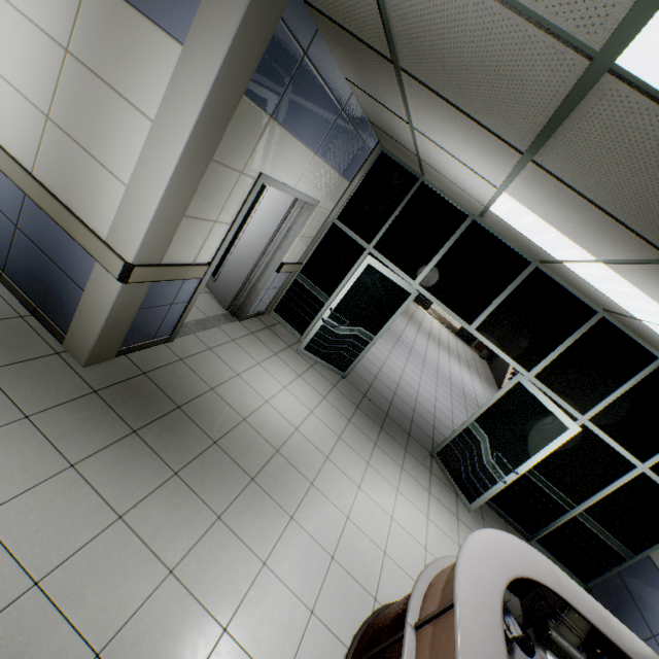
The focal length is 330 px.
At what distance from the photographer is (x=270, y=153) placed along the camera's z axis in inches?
119

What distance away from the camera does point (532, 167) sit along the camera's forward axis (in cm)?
202

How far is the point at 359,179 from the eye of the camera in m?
5.09

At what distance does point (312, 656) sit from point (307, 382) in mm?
3093

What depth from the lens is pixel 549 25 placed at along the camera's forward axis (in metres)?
1.06

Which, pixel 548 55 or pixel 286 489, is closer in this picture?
pixel 548 55

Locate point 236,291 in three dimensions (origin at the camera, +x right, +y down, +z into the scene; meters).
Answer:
(-1.42, -0.57, 5.03)

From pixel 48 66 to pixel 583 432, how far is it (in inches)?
281

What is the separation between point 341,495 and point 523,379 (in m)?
3.18

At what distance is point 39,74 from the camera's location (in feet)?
8.21

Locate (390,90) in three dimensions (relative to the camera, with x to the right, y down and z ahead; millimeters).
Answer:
(472, -1846, 2541)

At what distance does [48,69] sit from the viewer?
2467 millimetres

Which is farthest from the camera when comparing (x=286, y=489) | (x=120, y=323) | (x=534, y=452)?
(x=534, y=452)

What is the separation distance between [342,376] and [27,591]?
14.8 feet

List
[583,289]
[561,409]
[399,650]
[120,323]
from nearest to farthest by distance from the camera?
1. [399,650]
2. [120,323]
3. [583,289]
4. [561,409]

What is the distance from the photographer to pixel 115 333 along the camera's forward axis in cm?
296

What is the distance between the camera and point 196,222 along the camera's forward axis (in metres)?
2.86

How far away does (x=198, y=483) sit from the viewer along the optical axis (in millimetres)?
2754

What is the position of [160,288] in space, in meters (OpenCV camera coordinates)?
(-1.58, -0.38, 3.08)

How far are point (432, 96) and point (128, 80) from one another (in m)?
2.06

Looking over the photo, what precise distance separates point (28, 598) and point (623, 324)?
243 inches

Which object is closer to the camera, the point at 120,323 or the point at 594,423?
the point at 120,323

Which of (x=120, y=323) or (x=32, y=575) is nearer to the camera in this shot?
(x=32, y=575)
